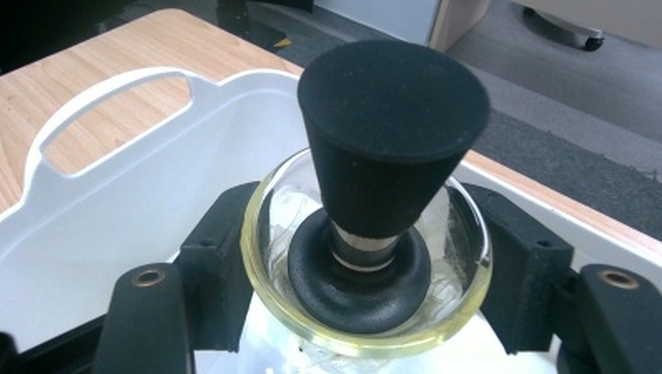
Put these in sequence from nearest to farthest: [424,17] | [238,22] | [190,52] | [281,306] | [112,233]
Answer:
1. [281,306]
2. [112,233]
3. [190,52]
4. [424,17]
5. [238,22]

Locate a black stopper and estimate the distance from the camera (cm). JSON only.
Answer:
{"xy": [390, 143], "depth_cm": 3.8}

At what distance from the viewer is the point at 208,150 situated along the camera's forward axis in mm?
213

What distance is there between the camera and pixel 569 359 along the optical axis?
0.064 meters

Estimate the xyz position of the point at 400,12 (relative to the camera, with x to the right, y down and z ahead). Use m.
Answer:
(0.264, -0.667, 1.373)

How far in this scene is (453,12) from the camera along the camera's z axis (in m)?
1.347

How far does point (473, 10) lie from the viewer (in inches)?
60.59

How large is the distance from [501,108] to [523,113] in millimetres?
76

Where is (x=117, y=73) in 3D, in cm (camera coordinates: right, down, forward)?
(-21.2, -11.2, 35.2)

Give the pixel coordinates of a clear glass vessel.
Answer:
(366, 344)

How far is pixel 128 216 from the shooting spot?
0.189 metres

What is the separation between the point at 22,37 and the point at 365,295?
1.723 meters

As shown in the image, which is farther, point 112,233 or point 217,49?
point 217,49

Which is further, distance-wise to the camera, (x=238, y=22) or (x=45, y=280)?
(x=238, y=22)

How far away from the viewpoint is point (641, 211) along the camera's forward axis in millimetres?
1063

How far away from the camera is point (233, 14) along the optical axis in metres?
1.408

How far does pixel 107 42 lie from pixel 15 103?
0.114 meters

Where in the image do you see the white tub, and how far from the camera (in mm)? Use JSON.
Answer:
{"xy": [125, 203], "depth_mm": 182}

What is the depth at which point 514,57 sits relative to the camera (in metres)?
1.529

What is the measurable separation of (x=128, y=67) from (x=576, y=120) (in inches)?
56.74
